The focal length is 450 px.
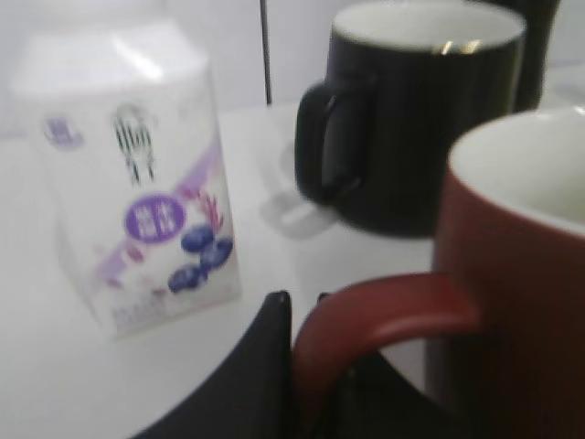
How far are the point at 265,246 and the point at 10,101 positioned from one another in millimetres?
214

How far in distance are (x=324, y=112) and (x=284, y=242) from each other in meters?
0.068

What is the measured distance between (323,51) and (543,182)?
254mm

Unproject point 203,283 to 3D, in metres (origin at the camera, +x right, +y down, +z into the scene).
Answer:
(-0.033, 0.030, 0.168)

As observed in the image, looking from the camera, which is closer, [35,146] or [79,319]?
[35,146]

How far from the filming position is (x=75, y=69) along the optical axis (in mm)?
120

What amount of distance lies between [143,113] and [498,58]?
130mm

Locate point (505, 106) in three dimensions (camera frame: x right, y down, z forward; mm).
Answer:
(89, -41, 188)

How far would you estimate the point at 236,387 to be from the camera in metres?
0.074

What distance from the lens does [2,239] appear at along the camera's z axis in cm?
21.6

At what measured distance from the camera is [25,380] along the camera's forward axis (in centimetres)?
15.3

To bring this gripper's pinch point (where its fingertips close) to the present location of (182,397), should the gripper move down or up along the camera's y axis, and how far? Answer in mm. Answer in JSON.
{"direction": "down", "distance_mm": 31}

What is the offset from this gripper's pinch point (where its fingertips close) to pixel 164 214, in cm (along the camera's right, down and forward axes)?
(-4.4, -2.8, 2.6)

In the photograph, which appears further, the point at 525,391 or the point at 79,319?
the point at 79,319

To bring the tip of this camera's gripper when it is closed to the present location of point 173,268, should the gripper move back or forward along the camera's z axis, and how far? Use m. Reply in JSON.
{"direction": "forward", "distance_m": 0.038}

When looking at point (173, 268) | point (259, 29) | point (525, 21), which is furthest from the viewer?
point (259, 29)

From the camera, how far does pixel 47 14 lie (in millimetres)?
119

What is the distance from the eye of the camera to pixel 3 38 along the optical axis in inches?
10.84

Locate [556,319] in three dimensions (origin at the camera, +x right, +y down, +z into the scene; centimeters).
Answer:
(3.9, 1.7, 6.7)

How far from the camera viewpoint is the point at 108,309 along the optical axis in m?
0.158

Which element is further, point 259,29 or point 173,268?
point 259,29

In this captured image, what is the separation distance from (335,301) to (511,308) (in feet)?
0.096

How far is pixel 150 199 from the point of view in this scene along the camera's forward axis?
0.465 feet

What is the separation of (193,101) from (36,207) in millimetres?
152

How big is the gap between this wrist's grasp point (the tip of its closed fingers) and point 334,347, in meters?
0.043

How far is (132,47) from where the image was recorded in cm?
12.4

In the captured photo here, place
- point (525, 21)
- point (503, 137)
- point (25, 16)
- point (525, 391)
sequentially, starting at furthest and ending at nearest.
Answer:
1. point (25, 16)
2. point (525, 21)
3. point (503, 137)
4. point (525, 391)
